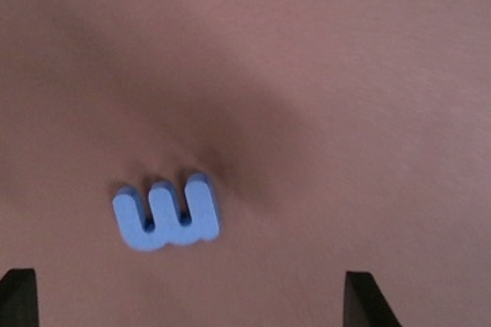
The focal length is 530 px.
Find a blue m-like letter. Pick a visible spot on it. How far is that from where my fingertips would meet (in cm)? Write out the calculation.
Where the fingertips would meet: pixel (190, 301), depth ≈ 16.4 cm
Blue m-like letter: pixel (172, 226), depth ≈ 19.2 cm
Forward = object depth - fingertip depth = 19.2 - 16.4 = 2.8 cm
Right of the fingertips ≈ -0.8 cm
Down from the fingertips ≈ -1.7 cm
Straight-line distance = √(forward² + right² + down²) = √(2.8² + (-0.8)² + (-1.7)²) = 3.4 cm
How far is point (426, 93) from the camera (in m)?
0.18
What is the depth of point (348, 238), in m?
0.20
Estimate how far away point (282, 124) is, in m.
0.19
